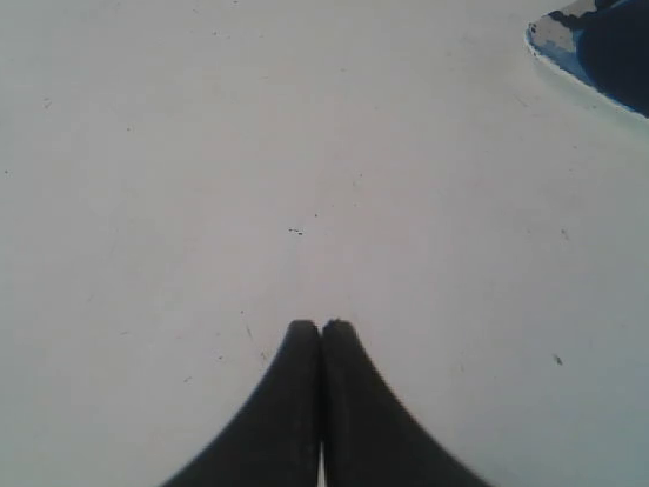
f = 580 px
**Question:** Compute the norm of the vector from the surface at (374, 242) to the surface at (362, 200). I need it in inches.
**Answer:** About 1.4 in.

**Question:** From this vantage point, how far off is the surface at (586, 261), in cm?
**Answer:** About 29.8 cm.

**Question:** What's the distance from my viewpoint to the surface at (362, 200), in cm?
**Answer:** About 34.3 cm.

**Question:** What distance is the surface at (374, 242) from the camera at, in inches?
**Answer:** About 12.5 in.

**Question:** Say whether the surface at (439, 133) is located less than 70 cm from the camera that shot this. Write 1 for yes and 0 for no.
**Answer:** 1

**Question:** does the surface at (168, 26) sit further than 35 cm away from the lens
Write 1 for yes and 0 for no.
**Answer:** 1

